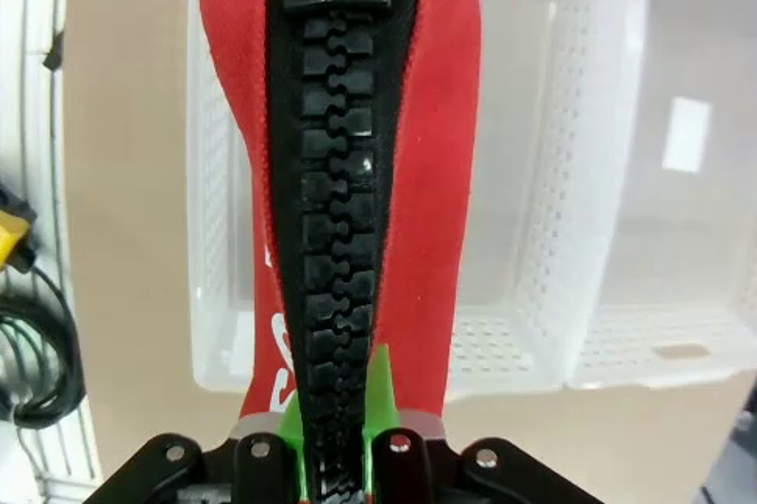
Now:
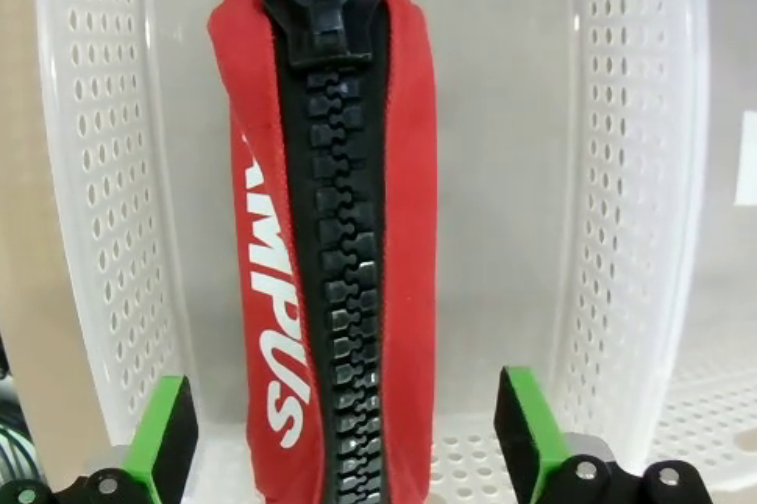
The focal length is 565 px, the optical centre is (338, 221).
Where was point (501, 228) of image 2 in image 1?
[482, 159]
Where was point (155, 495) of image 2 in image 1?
on the gripper
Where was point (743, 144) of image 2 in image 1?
[672, 121]
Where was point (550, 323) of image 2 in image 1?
[511, 238]
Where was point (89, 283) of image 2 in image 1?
[194, 158]
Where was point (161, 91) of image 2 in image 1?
hidden
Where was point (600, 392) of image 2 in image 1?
[547, 289]
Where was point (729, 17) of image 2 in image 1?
[671, 25]
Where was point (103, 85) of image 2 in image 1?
hidden
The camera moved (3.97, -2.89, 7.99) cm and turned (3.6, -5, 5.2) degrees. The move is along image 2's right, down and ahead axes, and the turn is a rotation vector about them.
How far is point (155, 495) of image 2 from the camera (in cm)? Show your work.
Match in image 1: it moves with the camera, so can't triangulate
Depth: about 9.5 cm
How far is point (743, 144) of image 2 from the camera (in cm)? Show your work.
Match in image 1: (672, 121)
Lens distortion: too large to triangulate
Depth: about 23.7 cm
